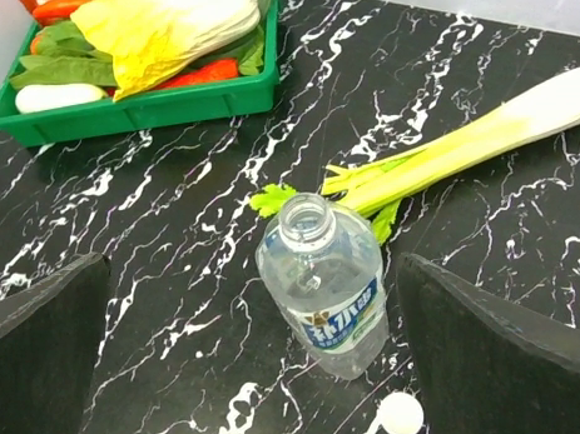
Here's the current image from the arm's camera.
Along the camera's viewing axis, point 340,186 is 0.493 m out.
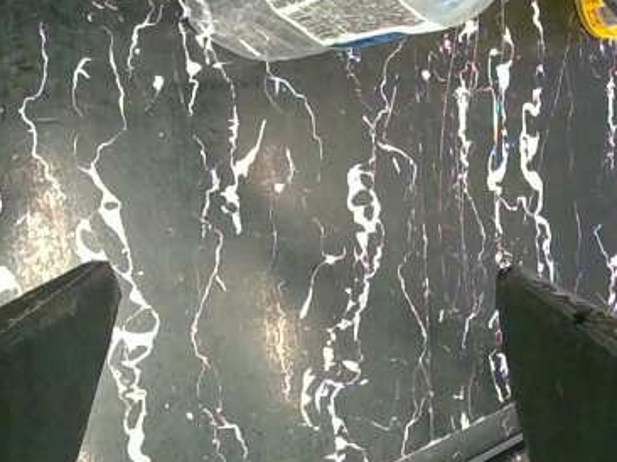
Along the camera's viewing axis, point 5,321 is 0.104 m out.
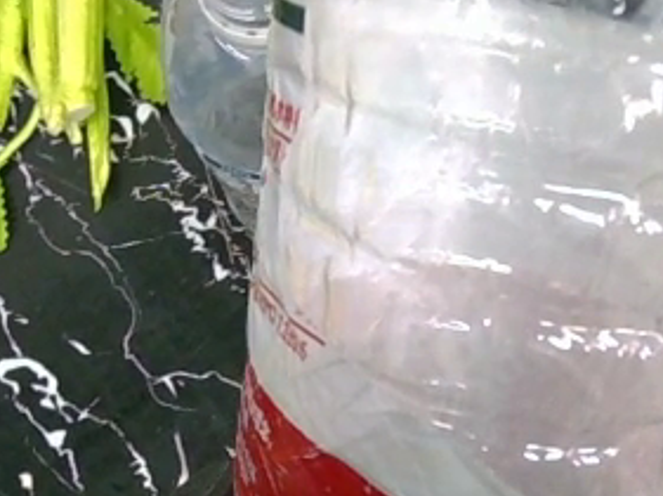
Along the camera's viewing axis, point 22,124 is 0.432 m out.
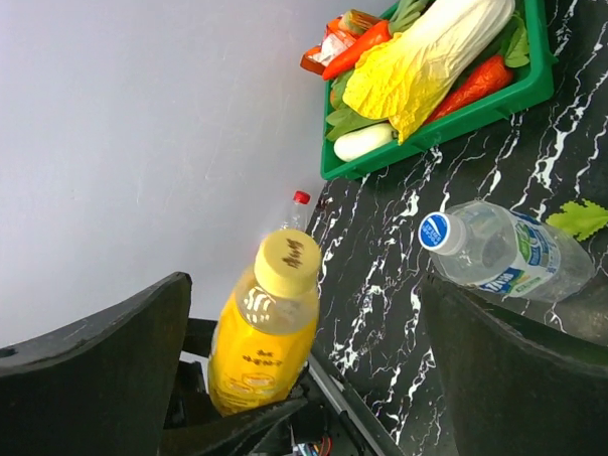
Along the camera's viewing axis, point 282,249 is 0.185 m out.
